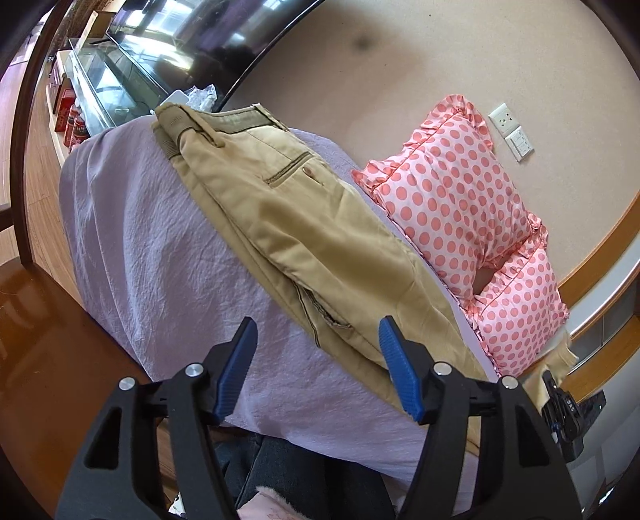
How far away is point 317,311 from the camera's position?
0.138 m

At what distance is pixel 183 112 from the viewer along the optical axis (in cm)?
12.3

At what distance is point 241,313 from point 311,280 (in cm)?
6.7

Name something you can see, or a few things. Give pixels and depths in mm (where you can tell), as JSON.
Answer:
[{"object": "lilac bed sheet", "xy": [168, 264], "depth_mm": 154}, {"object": "glass cabinet", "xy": [108, 84]}]

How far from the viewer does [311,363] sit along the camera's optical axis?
0.165 m

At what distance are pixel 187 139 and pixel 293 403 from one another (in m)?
0.224

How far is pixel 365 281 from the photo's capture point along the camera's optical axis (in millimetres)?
183

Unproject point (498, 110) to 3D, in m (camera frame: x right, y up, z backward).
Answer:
(0.529, 0.446, -0.472)

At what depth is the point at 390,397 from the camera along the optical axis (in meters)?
0.150

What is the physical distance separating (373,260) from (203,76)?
0.745 meters

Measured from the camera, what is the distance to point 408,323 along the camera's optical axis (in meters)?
0.234

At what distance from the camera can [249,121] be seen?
0.216 m

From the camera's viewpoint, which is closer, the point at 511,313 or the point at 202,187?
the point at 202,187

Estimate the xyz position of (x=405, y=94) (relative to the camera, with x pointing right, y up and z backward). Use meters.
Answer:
(0.247, 0.479, -0.554)

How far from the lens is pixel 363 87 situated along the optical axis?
1.898ft

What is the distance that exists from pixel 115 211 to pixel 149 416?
17.1cm

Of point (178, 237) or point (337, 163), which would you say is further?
point (337, 163)

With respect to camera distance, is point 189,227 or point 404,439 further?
point 404,439
